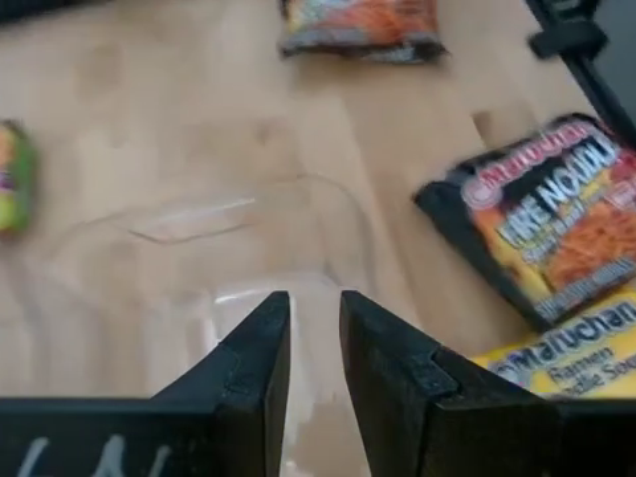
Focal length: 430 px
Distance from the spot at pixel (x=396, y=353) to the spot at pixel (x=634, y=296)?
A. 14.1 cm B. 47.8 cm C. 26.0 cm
C
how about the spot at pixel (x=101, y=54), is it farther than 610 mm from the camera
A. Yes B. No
B
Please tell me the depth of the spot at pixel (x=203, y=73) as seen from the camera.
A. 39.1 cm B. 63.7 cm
A
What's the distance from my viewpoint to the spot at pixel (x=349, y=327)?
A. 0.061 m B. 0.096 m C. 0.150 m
B
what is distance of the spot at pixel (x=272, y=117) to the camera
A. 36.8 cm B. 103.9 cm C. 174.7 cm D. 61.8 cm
A
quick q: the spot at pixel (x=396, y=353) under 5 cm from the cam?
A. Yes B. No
B
